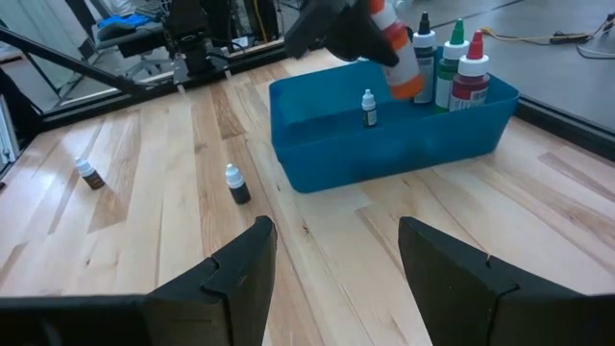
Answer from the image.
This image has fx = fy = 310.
Given the tiny bottle at (369, 106) and point (156, 119), the farther one from the lens is point (156, 119).
Of the pair point (528, 24) and point (217, 106), the one farther out is point (528, 24).
Of point (575, 22) and point (210, 174), the one farther from the camera is point (575, 22).
The distance between the camera and point (307, 36) comes out to 9.6 inches.
